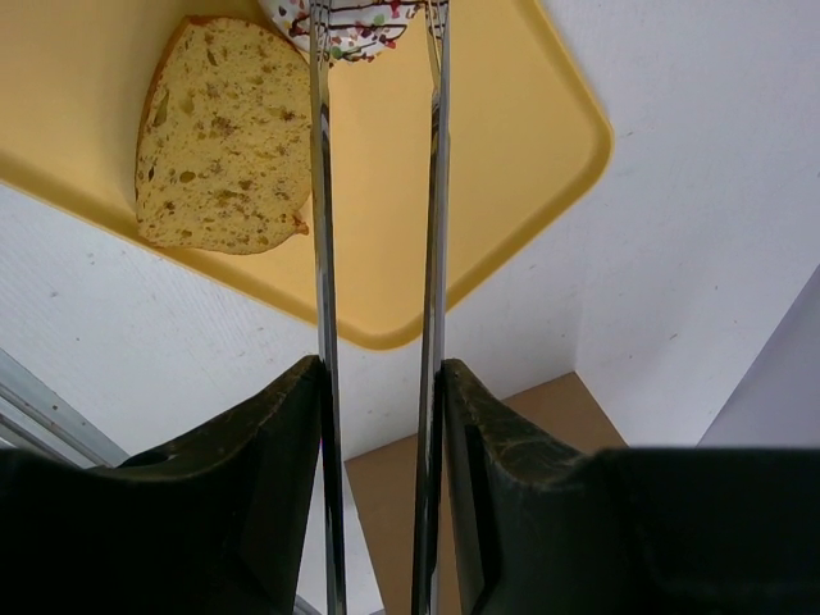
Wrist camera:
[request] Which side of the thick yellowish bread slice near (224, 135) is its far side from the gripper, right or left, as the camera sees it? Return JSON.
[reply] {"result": "left"}
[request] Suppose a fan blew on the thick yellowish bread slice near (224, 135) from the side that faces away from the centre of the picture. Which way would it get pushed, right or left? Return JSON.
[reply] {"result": "right"}
